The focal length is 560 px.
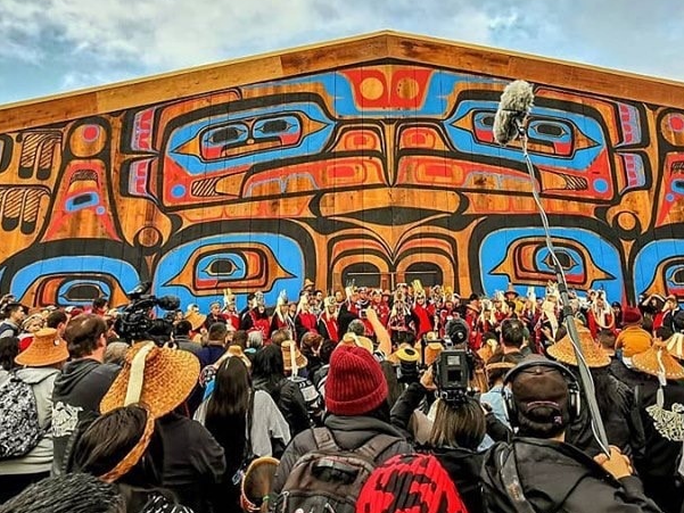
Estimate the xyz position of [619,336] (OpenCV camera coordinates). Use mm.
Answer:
(2678, 766, 5198)

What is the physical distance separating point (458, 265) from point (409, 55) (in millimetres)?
6654

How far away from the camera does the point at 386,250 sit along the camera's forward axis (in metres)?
15.4

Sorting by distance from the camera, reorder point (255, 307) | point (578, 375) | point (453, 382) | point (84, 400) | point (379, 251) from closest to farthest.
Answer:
point (453, 382) → point (84, 400) → point (578, 375) → point (255, 307) → point (379, 251)

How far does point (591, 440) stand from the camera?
8.81ft

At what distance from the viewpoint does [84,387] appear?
3.19 meters

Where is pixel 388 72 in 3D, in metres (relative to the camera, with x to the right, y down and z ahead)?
(1.44, -5.62, 16.76)

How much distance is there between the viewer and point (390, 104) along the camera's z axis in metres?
16.5

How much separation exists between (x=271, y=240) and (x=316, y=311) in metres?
4.01

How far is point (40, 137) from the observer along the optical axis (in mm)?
17840

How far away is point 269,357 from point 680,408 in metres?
2.90

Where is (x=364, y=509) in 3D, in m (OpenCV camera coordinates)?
(0.07, 0.77, 1.71)

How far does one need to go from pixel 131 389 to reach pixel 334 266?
42.2ft

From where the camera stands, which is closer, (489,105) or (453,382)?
(453,382)

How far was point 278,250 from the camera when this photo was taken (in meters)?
15.8

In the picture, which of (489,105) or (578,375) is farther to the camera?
(489,105)

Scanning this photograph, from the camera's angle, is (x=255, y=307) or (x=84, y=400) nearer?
(x=84, y=400)

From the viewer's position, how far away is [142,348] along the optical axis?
9.29 ft

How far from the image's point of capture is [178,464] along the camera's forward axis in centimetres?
256

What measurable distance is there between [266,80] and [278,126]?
166 centimetres

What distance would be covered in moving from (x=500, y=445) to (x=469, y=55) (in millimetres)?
16639

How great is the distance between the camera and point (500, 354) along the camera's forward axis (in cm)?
446

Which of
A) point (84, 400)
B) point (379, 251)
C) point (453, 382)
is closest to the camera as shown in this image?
point (453, 382)
